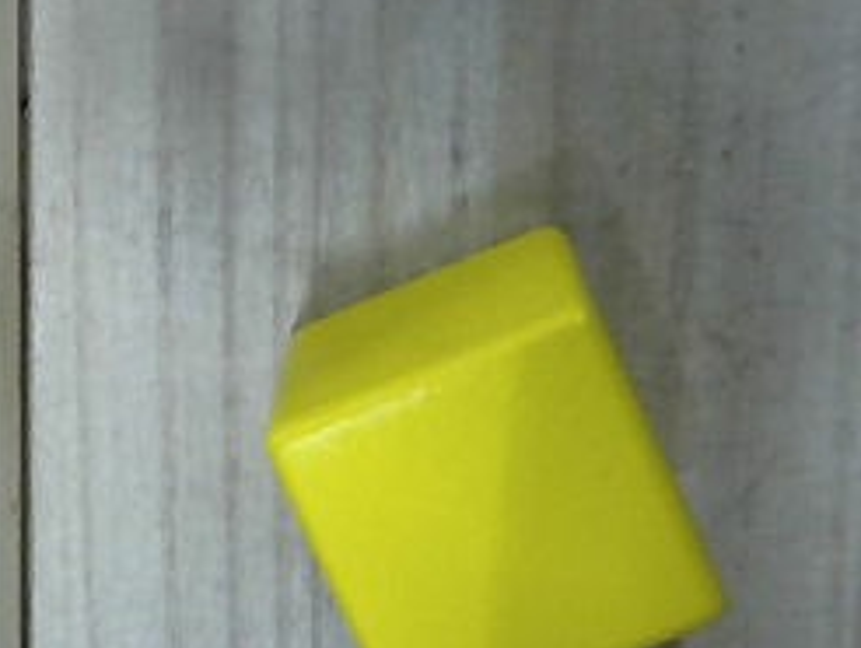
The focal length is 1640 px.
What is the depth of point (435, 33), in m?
0.252
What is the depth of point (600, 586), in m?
0.211
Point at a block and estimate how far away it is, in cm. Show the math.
Location: (470, 464)
Opposite edges: (316, 559), (643, 414)
Apparent size = √((643 - 316)² + (559 - 414)²) = 358 px
True size ≈ 4.6 cm
Distance from the camera = focal length · true size / apparent size = 1640 · 4.6 / 358 = 21.1 cm
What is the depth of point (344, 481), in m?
0.211
